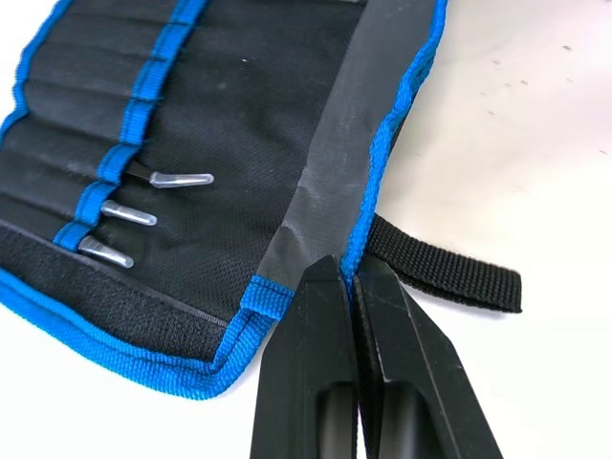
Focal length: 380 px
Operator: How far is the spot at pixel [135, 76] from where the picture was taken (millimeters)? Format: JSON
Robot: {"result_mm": 160}
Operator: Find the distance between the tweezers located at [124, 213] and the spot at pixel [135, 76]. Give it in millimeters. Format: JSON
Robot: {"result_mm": 63}
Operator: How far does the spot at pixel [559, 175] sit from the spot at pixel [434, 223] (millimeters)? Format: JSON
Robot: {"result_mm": 39}
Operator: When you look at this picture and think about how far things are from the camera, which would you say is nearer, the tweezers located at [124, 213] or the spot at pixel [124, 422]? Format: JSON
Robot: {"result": "spot at pixel [124, 422]"}
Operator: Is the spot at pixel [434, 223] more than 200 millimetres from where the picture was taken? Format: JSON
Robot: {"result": false}
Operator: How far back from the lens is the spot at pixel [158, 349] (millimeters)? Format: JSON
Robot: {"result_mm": 119}
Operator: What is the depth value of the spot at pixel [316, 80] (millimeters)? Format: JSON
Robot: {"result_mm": 141}
